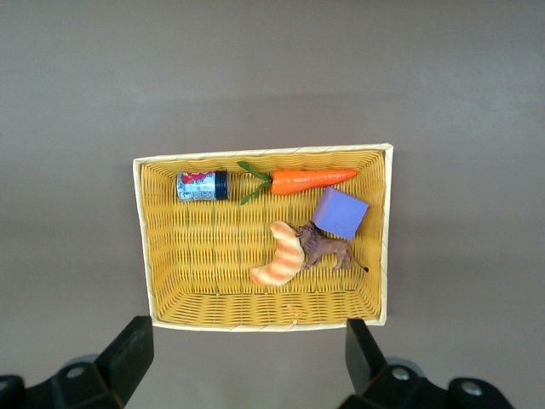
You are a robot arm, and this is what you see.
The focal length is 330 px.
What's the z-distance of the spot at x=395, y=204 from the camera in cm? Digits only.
56.5
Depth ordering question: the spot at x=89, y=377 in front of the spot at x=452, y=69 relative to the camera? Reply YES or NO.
YES
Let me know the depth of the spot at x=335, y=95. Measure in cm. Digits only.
53.9
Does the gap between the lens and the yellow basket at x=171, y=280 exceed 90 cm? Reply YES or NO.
NO
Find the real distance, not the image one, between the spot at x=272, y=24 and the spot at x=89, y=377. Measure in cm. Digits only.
54.7
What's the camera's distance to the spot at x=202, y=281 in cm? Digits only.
59.5
